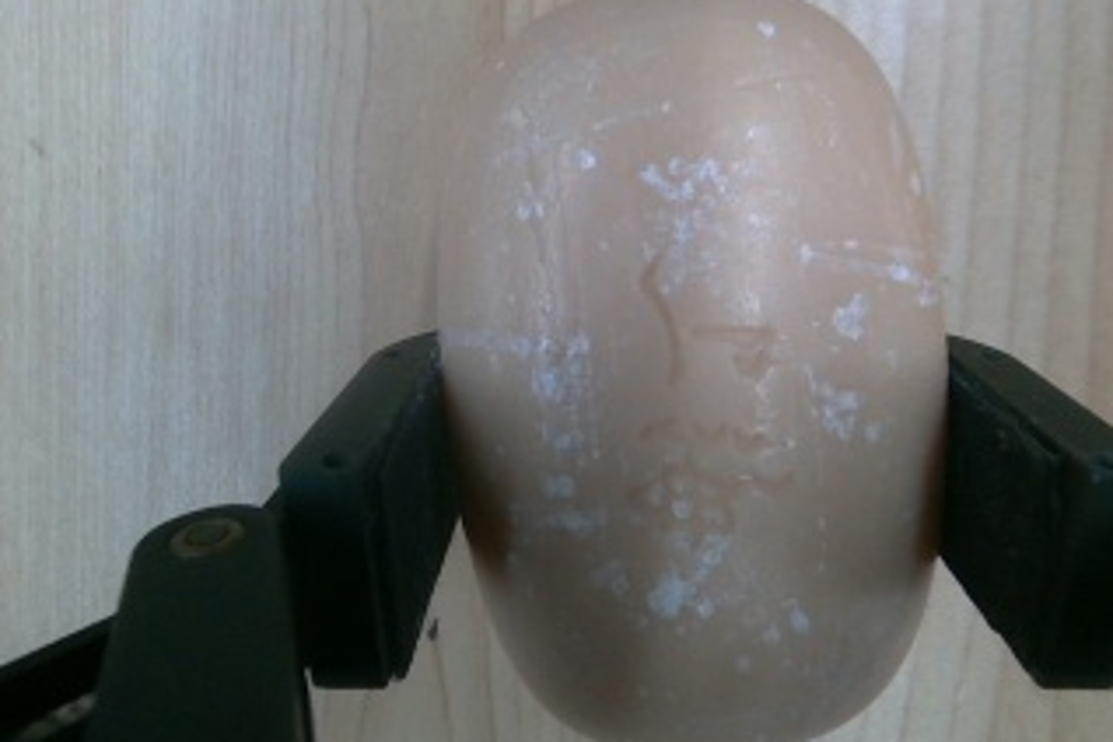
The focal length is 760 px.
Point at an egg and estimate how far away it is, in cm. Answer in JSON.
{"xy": [691, 278], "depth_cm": 7.0}
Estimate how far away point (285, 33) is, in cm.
12.1
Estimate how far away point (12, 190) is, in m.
0.123
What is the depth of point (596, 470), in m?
0.073
